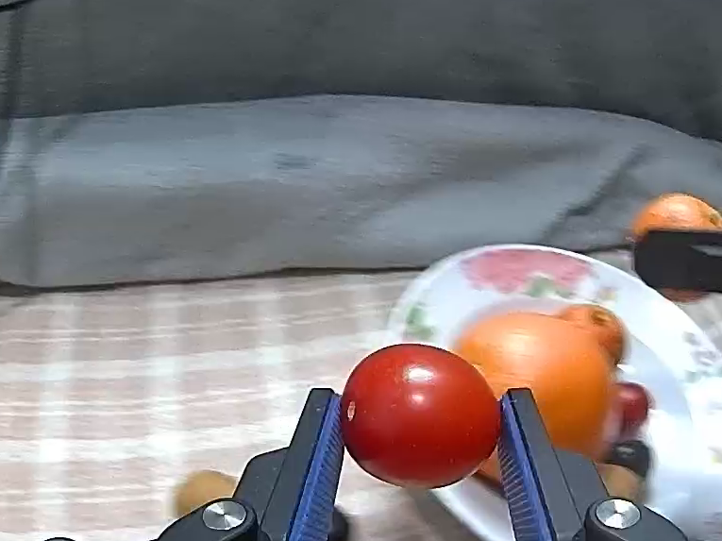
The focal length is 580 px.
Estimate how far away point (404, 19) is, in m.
0.278
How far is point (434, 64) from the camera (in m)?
0.304
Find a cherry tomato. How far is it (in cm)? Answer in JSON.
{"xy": [633, 401], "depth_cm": 24.5}
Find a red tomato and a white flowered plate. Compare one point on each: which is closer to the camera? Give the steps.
Red tomato: at (419, 418), depth ≈ 10.6 cm
White flowered plate: at (696, 431), depth ≈ 25.0 cm
Comparison: 10.6 < 25.0
Closer to the camera: red tomato
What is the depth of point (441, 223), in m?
0.312
